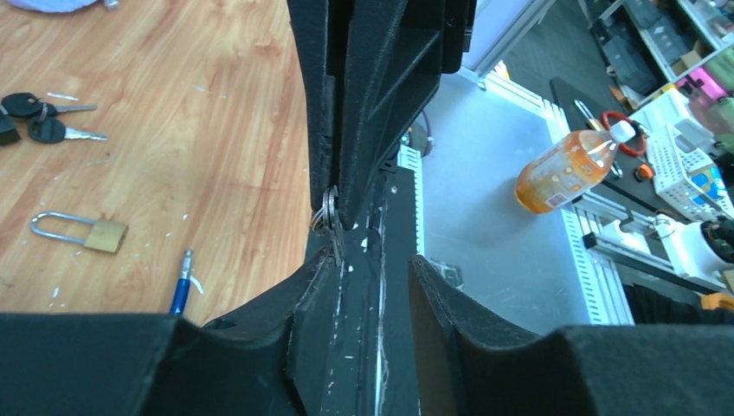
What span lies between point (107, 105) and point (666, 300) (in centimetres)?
119.8

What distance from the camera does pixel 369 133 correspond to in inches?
4.77

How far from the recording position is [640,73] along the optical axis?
4.000m

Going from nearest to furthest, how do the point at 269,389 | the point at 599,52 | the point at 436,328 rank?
the point at 269,389 → the point at 436,328 → the point at 599,52

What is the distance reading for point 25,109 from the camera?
359mm

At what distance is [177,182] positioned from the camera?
41.6 centimetres

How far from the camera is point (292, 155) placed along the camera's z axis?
0.509 meters

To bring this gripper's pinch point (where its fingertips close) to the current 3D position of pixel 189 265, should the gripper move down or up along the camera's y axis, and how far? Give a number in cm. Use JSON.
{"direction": "down", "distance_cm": 3.5}

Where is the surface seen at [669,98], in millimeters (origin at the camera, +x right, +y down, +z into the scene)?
(2569, -984, 3206)

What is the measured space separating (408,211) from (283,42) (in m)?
0.347

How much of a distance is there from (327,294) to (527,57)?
3.758m

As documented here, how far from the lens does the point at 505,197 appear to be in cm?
68.4

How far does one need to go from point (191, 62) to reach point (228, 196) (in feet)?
0.694

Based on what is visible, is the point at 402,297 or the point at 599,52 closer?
the point at 402,297

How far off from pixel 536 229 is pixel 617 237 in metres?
0.234

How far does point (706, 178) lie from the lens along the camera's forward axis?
1.138 metres

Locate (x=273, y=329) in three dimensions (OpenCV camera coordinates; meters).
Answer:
(-0.019, 0.022, 0.069)

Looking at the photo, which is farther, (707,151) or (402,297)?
(707,151)

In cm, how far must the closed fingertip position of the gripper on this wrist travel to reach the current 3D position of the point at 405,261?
36.3

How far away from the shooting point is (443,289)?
4.01 inches

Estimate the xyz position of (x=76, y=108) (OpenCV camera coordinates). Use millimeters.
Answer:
(-322, -112, 401)

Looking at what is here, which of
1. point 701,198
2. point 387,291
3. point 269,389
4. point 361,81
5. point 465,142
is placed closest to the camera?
point 269,389

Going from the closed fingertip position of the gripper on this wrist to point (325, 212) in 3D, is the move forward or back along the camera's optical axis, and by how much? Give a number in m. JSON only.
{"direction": "back", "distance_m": 0.023}

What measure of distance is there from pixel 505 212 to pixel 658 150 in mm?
838

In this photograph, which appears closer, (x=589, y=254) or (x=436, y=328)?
(x=436, y=328)

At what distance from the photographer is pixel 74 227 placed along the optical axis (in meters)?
0.348

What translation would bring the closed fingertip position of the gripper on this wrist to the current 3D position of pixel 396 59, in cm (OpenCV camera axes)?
(0.9, -7.4, -1.4)
